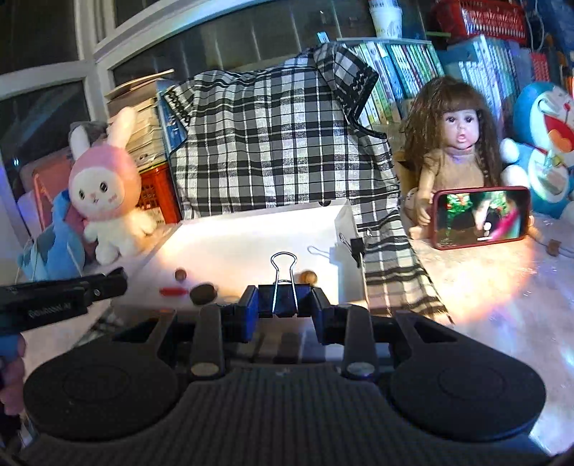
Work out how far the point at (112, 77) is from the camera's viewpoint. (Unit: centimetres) Roughly 67.6cm
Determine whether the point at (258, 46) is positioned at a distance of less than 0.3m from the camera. No
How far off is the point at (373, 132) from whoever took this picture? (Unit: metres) Roughly 0.374m
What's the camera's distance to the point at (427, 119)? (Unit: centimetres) Roughly 31.8cm
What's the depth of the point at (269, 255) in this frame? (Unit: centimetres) Roughly 37.4cm
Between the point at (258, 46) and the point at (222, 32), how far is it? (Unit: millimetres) Roughly 129mm
